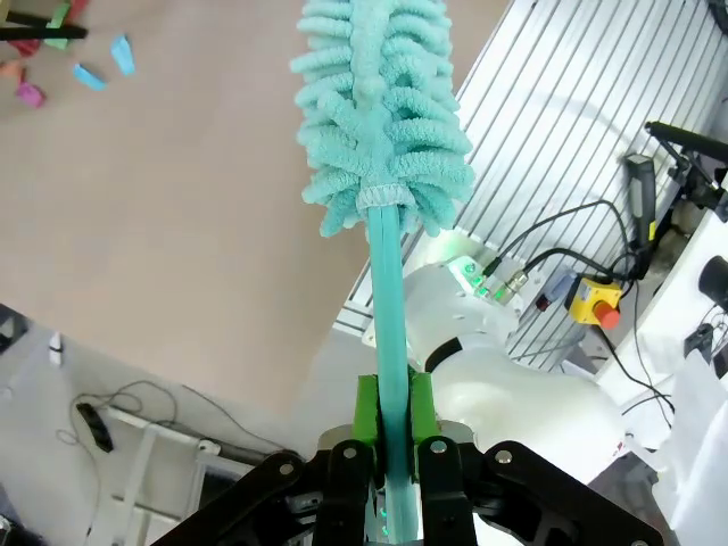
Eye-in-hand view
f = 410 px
I'd like the distance from the camera to point column 630, row 433. Use inches. A rough figure will do. Number only.

29

I'd like the distance from the camera to point column 243, row 168. Use inches. A rough figure will do. Number only.

16

I'd like the distance from the camera to point column 515, row 478. Use inches. A rough figure will do. Number only.

4

